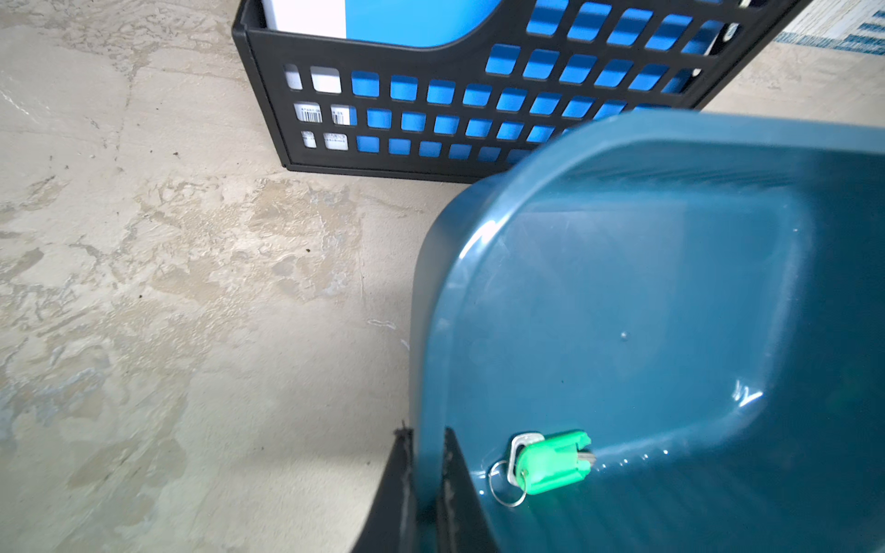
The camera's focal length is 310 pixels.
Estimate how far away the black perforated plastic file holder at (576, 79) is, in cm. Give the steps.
Real size ≈ 25.0 cm
Edges: (254, 91), (718, 91)
Size in the image = 718 - 254 = 464 px
Depth = focal length * real size / size in the image = 310 * 25.0 / 464 = 16.7 cm
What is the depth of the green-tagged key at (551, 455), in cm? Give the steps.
Real size ≈ 2.5 cm
Edges: (546, 438), (561, 486)
Size in the image = sqrt((561 - 546)^2 + (486 - 438)^2) = 50 px
Depth = focal length * real size / size in the image = 310 * 2.5 / 50 = 15.5 cm
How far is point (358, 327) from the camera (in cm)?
18.4
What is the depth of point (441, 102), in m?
0.176
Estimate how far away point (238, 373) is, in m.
0.167
